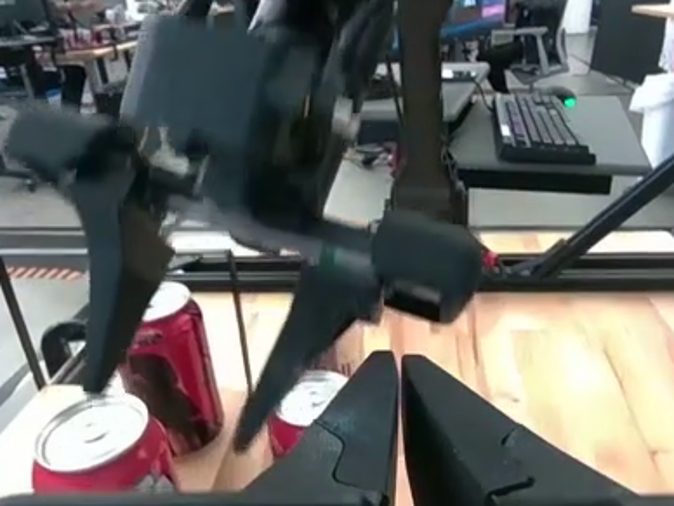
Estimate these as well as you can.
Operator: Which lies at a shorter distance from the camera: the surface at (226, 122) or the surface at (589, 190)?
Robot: The surface at (226, 122).
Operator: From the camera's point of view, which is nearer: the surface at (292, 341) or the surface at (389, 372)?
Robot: The surface at (389, 372).
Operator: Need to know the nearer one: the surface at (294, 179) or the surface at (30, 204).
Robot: The surface at (294, 179).
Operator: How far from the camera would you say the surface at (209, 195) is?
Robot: 0.218 metres.
